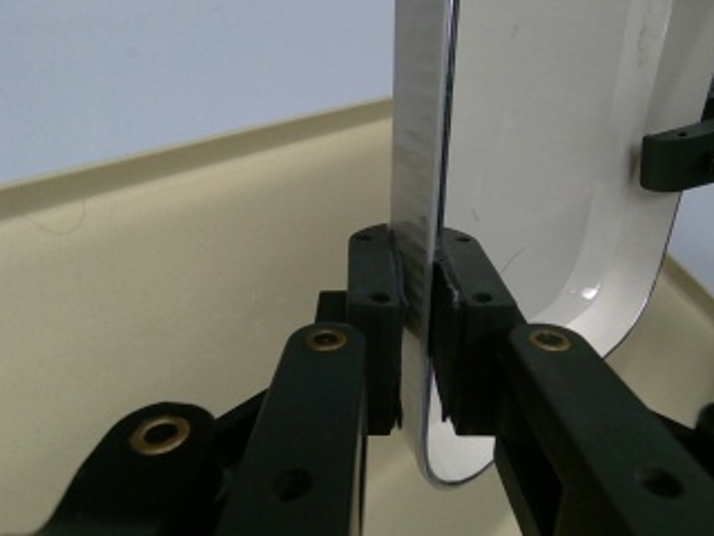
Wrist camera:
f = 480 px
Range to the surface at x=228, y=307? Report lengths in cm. 19.1 cm.
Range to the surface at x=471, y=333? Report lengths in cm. 7.8 cm.
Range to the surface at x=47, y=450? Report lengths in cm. 14.4 cm.
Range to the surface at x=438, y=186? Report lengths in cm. 8.7 cm.
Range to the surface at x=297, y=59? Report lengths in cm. 30.7 cm.
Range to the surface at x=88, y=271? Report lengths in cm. 17.9 cm.
